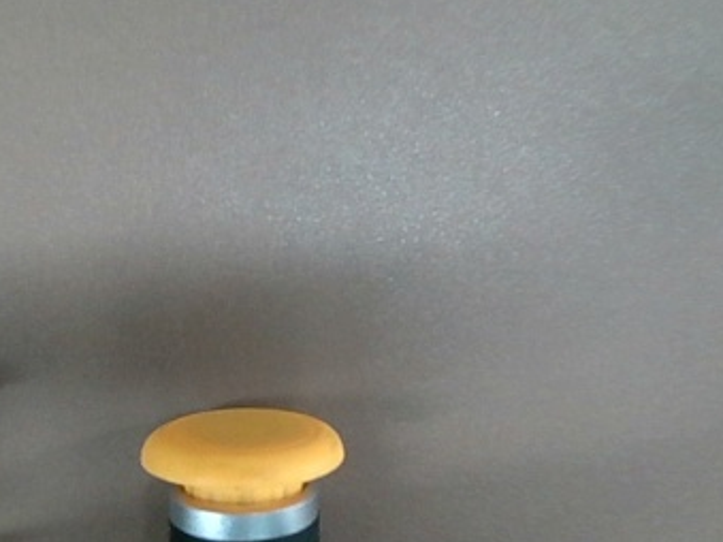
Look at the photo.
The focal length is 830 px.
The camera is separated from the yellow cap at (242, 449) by 15.6 cm.
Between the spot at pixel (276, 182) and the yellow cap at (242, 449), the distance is 5.8 cm.
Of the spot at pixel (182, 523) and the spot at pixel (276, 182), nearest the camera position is the spot at pixel (182, 523).
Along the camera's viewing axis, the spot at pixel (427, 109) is 18.2 cm out.
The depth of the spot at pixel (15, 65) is 17.3 cm.
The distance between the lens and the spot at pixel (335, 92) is 18.0 cm.
